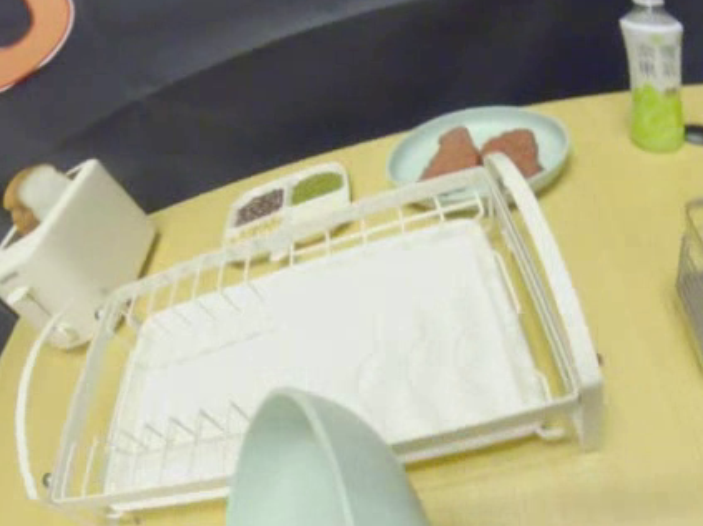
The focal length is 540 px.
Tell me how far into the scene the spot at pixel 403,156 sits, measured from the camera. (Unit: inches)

24.3 inches

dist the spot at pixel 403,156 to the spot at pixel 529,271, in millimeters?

279 millimeters

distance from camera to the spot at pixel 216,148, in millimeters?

816 millimeters

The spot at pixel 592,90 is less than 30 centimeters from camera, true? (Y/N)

N

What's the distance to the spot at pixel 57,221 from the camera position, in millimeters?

525 millimeters

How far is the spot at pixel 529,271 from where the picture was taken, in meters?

0.396 meters

